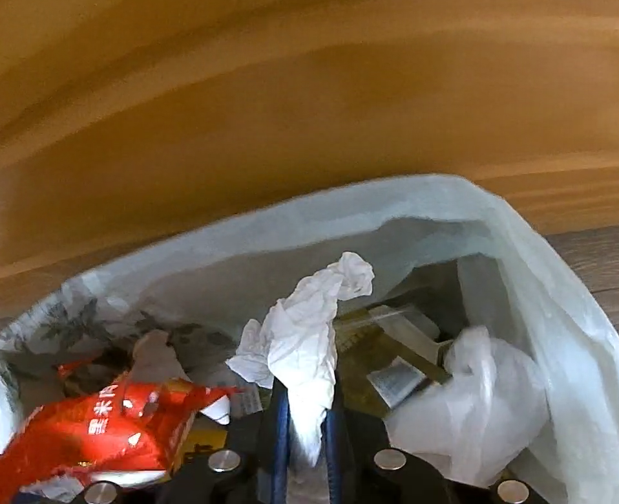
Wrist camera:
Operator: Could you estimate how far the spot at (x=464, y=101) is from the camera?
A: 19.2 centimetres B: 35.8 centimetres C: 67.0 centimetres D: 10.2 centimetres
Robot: D
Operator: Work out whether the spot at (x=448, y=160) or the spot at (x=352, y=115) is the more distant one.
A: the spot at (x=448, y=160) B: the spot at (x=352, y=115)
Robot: A
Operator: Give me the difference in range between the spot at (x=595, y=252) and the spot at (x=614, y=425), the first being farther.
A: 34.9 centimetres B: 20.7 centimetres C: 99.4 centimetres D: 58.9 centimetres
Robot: B
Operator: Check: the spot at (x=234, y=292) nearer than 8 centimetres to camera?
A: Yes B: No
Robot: B
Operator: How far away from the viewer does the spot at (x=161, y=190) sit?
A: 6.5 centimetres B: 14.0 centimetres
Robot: B
